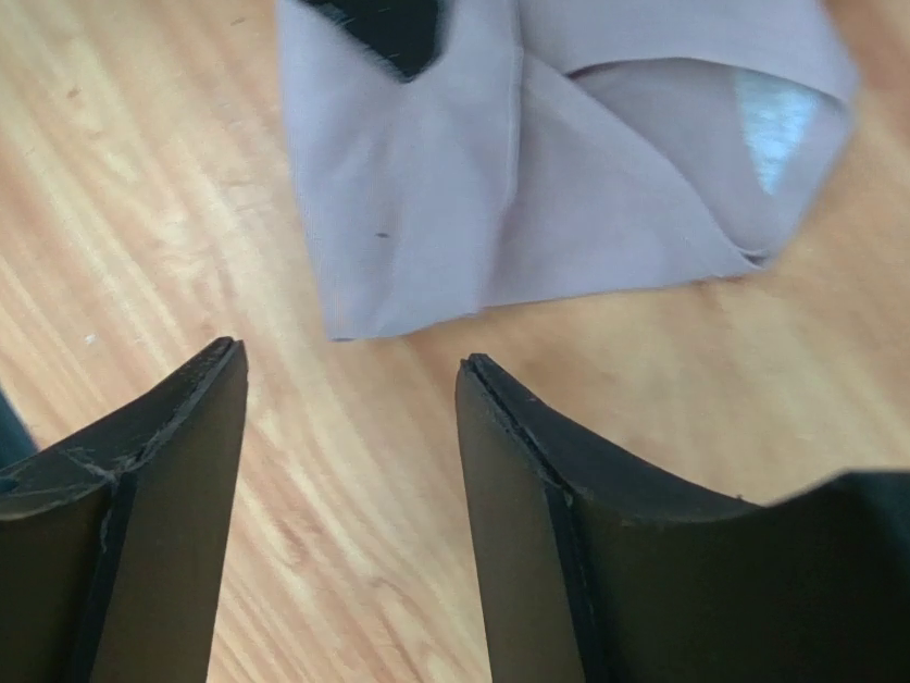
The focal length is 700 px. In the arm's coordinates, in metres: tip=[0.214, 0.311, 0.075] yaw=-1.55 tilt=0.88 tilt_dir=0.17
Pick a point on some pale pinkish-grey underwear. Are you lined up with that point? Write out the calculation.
Pale pinkish-grey underwear: at (600, 157)
Spot straight below the gripper: (389, 343)
Gap right in the image ≈ 0.059 m
Gap up in the image ≈ 0.052 m
Image right, in the arm's axes = (cos(yaw), sin(yaw)) = (cos(-1.55), sin(-1.55)) = (0.021, -1.000)
Image up, in the arm's axes = (-sin(yaw), cos(yaw)) = (1.000, 0.021)
Move = gap right × image right + gap up × image up = 0.059 × (0.021, -1.000) + 0.052 × (1.000, 0.021) = (0.053, -0.058) m
New position = tip + move = (0.214, 0.311) + (0.053, -0.058) = (0.267, 0.253) m
Distance to move = √(0.053² + (-0.058)²) = 0.079 m
Lined up (within 0.02 m)? 0.079 ≥ 0.02, so no
